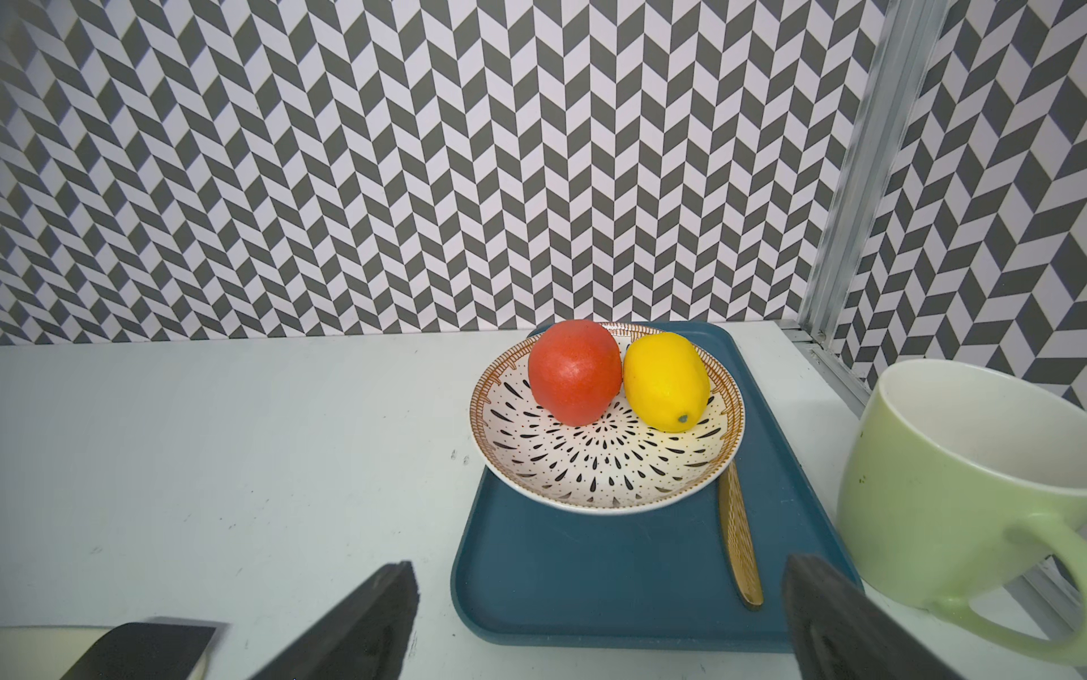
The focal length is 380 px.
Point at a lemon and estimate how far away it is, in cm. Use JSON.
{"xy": [666, 380], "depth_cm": 24.9}
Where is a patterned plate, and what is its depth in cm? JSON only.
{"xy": [605, 464], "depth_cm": 25.2}
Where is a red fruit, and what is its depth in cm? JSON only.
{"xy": [573, 380], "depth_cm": 25.9}
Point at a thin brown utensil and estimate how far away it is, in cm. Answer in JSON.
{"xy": [738, 531], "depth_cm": 22.0}
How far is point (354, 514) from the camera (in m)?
0.258
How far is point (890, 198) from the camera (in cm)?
37.2
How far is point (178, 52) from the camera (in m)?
0.344
